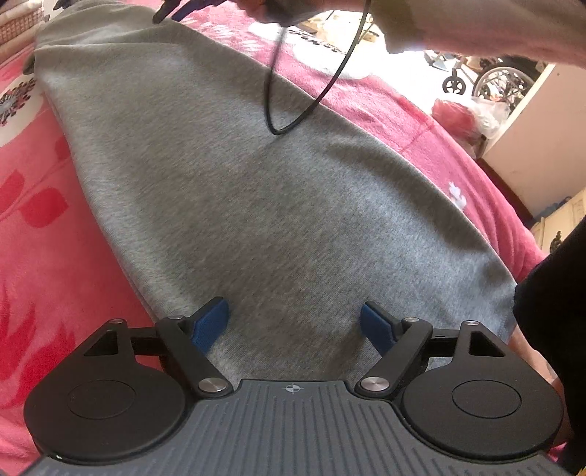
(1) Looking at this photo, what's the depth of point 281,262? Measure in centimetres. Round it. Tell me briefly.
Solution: The distance from the camera to point 281,262 is 17 cm.
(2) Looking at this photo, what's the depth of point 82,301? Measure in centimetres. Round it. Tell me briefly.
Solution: The distance from the camera to point 82,301 is 14 cm.
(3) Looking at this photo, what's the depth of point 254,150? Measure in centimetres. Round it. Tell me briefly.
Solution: The distance from the camera to point 254,150 is 20 cm.
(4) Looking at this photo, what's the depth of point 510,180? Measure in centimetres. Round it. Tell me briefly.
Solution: The distance from the camera to point 510,180 is 102 cm.
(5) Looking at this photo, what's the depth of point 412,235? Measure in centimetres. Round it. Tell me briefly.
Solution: The distance from the camera to point 412,235 is 19 cm.
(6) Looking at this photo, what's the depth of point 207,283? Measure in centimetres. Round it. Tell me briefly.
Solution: The distance from the camera to point 207,283 is 16 cm.
